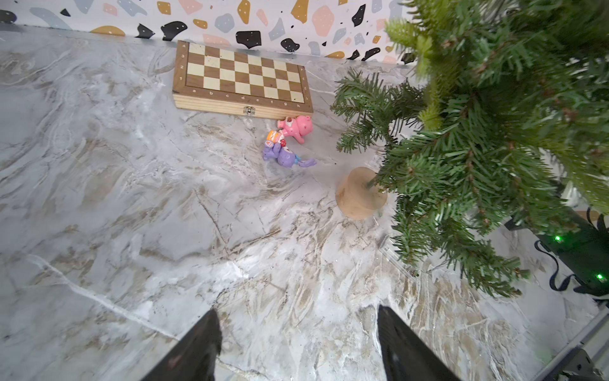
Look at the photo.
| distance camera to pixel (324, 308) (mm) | 305 |
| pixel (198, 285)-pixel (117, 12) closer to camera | pixel (198, 285) |
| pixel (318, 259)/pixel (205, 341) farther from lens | pixel (318, 259) |
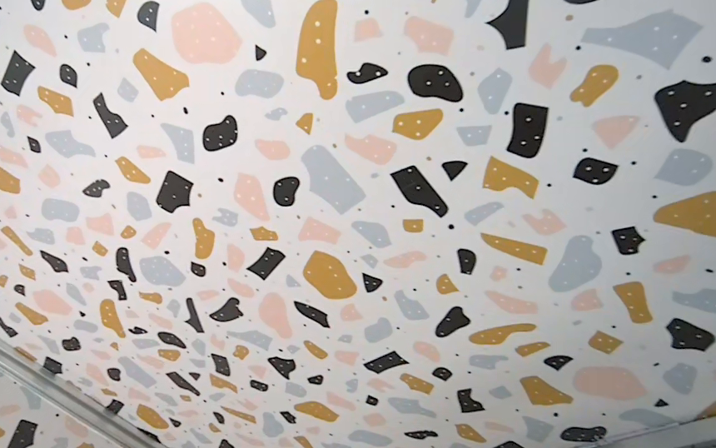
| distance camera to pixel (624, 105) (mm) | 432 |
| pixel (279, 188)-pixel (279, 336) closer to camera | pixel (279, 188) |
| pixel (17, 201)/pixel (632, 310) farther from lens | pixel (17, 201) |
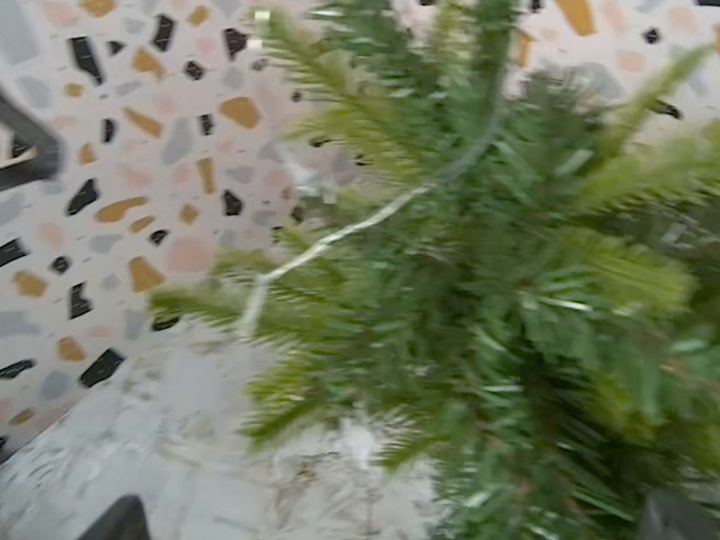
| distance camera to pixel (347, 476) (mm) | 542 |
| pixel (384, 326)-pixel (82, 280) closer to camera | pixel (384, 326) |
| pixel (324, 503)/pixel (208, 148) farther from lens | pixel (208, 148) |
